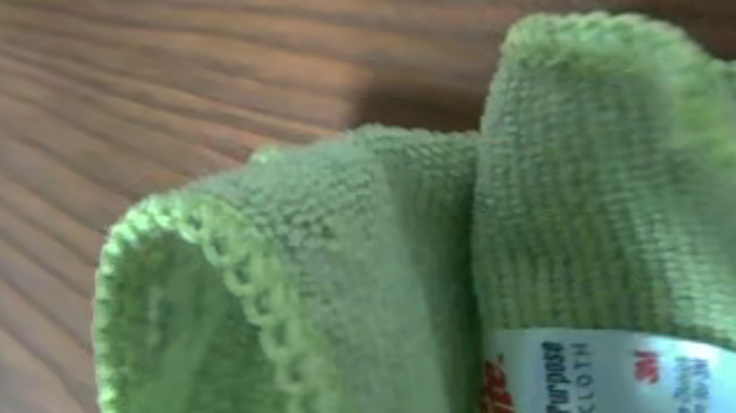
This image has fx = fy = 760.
Say the depth of point <588, 237>. Answer: 8.9 cm.
Find the depth of point <302, 133>. Answer: 14.6 cm.
What's the camera's distance to point <549, 388>? Answer: 9.2 cm.
Work out how far point <574, 272> is from the camera's viewpoint. Answer: 9.0 cm.
what is distance of point <1, 63> to the camera Answer: 20.7 cm.
Find the depth of point <326, 182>. Answer: 8.4 cm.
What's the depth to point <651, 309>? Answer: 8.7 cm.
